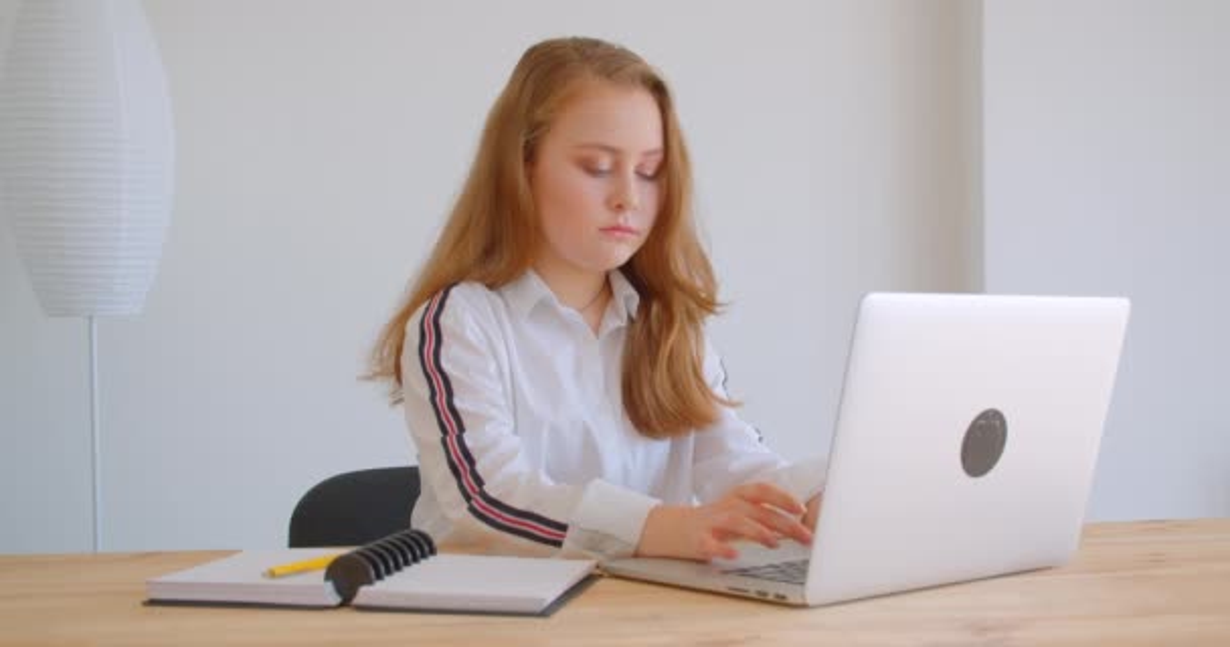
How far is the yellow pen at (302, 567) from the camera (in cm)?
110.3
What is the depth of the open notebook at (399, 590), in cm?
104.3
